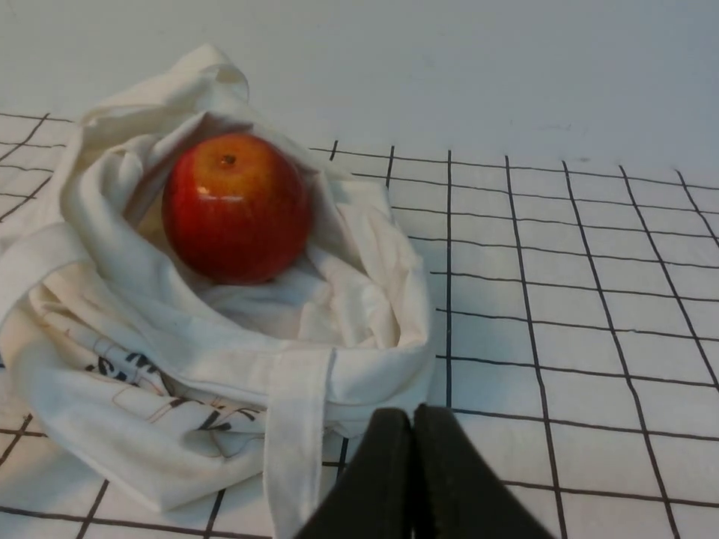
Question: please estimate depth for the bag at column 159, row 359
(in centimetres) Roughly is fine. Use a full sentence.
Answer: From the viewpoint of this photo, the bag at column 159, row 359 is 29 centimetres away.

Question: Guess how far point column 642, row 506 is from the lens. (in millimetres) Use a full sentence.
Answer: The distance between the lens and point column 642, row 506 is 310 millimetres.

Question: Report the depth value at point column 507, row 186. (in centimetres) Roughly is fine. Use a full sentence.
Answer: Point column 507, row 186 lies at roughly 59 centimetres from the camera.

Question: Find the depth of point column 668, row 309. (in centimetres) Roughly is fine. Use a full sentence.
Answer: Point column 668, row 309 is at a depth of 45 centimetres.

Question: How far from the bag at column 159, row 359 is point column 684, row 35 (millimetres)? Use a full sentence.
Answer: As the crow flies, point column 684, row 35 to the bag at column 159, row 359 is 498 millimetres.

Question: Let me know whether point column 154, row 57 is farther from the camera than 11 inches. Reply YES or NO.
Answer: YES

